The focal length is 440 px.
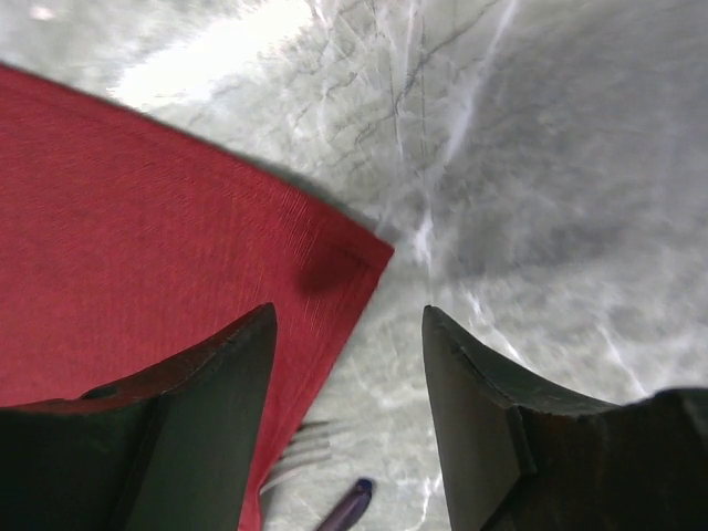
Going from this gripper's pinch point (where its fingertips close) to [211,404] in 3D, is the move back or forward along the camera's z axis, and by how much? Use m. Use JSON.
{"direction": "back", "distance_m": 0.059}

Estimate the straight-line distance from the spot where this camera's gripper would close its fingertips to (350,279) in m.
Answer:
0.022

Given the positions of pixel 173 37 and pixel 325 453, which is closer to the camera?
pixel 173 37

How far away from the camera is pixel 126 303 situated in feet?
0.655

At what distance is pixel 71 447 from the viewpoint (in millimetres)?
50

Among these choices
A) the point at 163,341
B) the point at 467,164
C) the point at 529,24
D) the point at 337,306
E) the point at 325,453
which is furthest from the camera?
the point at 325,453

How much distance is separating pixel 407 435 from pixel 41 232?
19.1 centimetres

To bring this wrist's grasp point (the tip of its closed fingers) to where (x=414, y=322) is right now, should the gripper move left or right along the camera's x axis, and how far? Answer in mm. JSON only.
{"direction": "right", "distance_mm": 26}

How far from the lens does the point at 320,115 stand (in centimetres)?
13.3

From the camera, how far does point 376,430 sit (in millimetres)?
221

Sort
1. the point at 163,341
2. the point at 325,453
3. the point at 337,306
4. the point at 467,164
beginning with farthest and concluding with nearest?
the point at 325,453 → the point at 163,341 → the point at 337,306 → the point at 467,164

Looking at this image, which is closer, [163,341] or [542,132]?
[542,132]

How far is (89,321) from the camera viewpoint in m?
0.212

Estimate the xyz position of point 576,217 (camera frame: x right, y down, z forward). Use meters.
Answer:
(0.068, -0.014, 0.137)

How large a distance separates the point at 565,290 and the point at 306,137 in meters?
0.104

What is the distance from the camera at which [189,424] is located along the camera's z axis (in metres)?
0.080

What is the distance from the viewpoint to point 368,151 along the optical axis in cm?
13.7

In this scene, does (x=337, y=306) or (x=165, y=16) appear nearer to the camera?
(x=165, y=16)

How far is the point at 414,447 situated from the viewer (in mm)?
223

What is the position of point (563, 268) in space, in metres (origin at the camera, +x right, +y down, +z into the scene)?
(0.069, 0.002, 0.148)

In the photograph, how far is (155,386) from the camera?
80mm

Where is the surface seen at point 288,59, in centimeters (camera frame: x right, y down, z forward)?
(-2.2, -5.9, 12.6)

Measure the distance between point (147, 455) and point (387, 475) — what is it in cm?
20.5

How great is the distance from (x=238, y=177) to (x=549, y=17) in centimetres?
10.5

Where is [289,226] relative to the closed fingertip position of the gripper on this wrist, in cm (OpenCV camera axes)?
(-2.1, -3.2, 0.9)

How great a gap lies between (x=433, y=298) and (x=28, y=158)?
0.162m

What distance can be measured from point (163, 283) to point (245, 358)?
0.093 metres
